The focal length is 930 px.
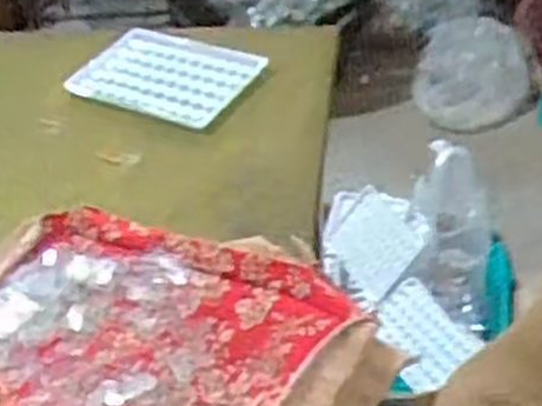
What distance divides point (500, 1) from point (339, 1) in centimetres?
35.0

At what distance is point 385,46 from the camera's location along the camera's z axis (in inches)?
74.97

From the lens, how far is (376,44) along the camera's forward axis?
189.5cm

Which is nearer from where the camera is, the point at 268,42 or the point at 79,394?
the point at 79,394

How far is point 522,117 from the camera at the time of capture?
1.80 meters

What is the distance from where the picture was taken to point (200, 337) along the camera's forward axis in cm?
47.9

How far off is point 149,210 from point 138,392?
17.4 cm

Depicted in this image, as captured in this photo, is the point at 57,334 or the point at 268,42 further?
the point at 268,42

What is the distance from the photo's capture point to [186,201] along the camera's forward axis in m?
0.60

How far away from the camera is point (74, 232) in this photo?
0.54 m

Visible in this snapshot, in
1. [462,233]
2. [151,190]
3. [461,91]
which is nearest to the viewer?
[151,190]

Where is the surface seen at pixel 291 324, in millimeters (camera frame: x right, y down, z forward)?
(11, 62, 478)

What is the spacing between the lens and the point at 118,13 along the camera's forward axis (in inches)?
91.13

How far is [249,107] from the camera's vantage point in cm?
66.6

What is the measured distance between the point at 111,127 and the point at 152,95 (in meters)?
0.04

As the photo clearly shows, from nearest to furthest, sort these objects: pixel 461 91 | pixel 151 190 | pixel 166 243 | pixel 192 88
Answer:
pixel 166 243 → pixel 151 190 → pixel 192 88 → pixel 461 91

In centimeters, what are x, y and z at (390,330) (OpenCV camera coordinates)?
(13.0, 13.9, 102.0)

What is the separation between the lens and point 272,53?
705 mm

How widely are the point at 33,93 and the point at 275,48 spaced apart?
0.19 meters

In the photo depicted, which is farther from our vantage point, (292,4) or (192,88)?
(292,4)

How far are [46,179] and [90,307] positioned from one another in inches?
6.00

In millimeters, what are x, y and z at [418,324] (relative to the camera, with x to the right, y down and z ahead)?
(164, 135, 1045)
